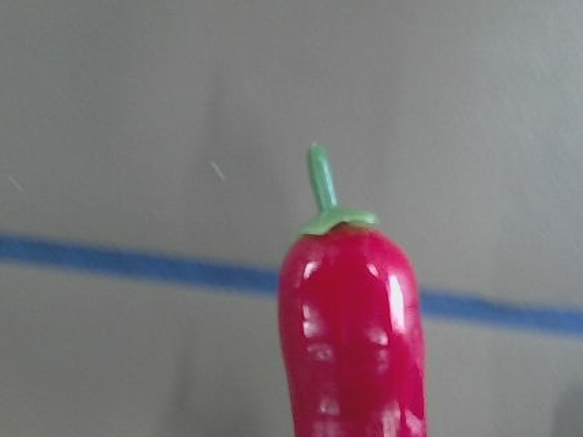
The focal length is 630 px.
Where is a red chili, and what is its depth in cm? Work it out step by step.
Pixel: (350, 324)
Endpoints: (291, 396), (422, 382)
Apparent size = √((422 − 291)² + (396 − 382)²) = 132 px
Real size ≈ 3.2 cm
Depth = focal length × real size / apparent size = 630 × 3.2 / 132 = 15.3 cm
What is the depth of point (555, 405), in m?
0.247
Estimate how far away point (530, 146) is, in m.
0.254
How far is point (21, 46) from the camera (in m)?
0.249
